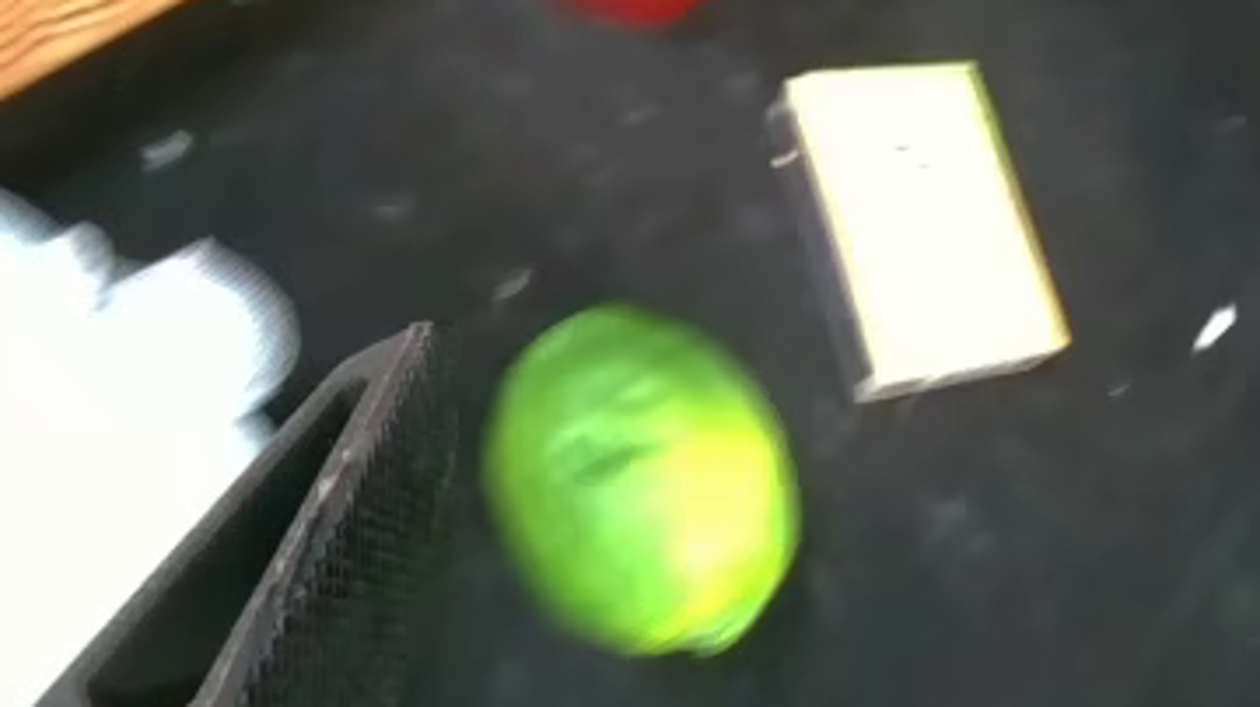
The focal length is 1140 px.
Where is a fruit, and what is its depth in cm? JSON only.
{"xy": [638, 488], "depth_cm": 23.6}
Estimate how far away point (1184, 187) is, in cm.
39.9
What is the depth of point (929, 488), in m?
0.327
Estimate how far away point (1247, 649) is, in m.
0.347
